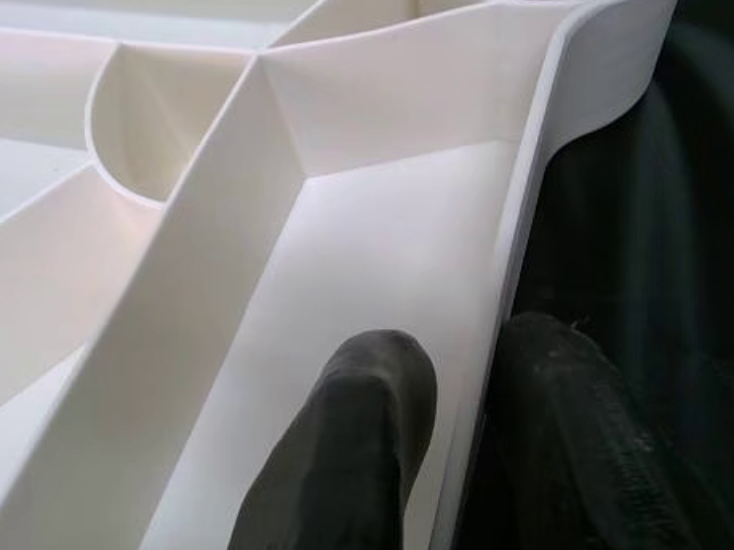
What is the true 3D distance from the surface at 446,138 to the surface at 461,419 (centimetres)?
8.9
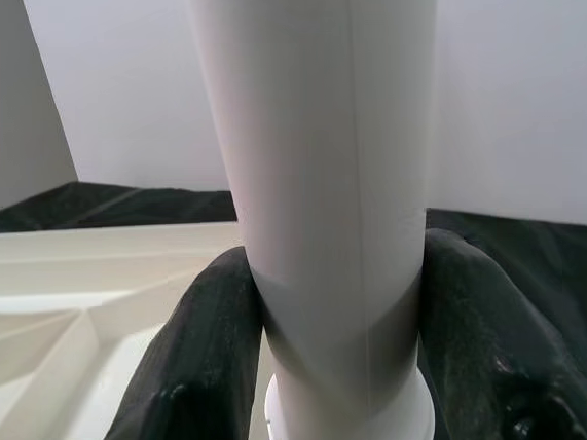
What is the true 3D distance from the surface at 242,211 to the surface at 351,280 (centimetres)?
2.2
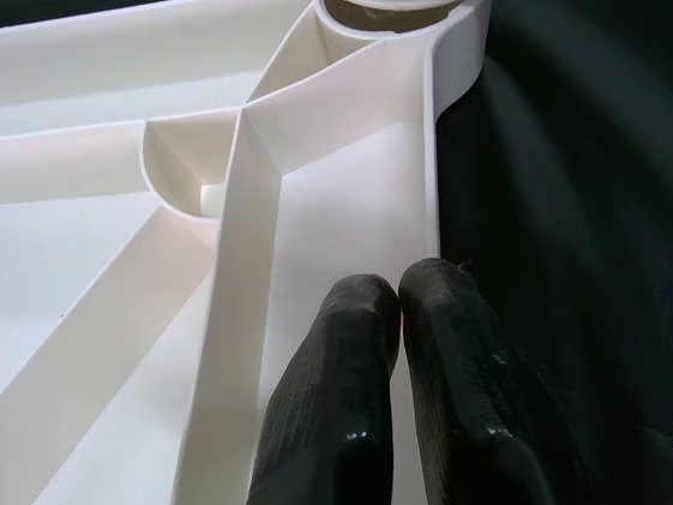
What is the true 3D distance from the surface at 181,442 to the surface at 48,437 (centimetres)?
6.5
